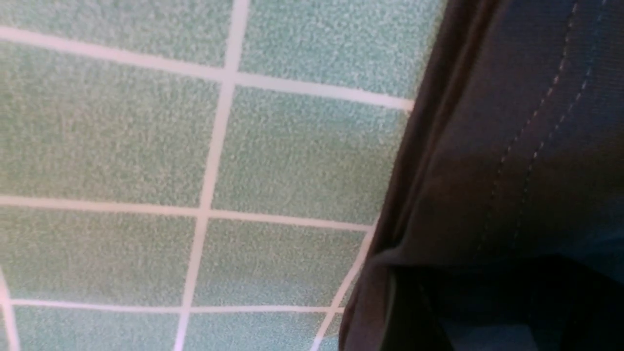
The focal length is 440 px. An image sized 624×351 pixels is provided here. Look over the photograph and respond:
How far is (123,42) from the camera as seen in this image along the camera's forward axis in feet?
0.259

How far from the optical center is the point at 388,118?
0.329 feet

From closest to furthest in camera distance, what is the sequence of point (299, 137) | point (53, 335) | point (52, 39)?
point (52, 39)
point (299, 137)
point (53, 335)

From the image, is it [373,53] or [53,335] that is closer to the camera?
[373,53]

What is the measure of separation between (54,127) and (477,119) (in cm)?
8.8

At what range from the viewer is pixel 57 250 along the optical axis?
106 mm

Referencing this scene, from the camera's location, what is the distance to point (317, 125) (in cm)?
9.8

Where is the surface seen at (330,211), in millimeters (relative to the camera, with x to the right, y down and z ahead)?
(5, 8, 115)

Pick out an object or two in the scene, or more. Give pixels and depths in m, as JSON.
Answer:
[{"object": "shirt", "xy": [512, 146], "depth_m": 0.101}]

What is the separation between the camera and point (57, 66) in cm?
7.9

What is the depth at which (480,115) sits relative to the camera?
0.318ft

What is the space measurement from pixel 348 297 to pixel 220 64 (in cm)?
8.7

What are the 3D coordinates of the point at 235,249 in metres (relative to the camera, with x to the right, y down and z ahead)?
(-0.021, 0.019, 0.117)

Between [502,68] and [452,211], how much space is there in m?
0.036

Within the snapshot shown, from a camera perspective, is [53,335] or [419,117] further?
[53,335]

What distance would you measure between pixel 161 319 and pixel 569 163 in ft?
0.382

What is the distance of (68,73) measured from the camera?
8.1 cm

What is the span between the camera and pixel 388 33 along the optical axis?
0.287ft
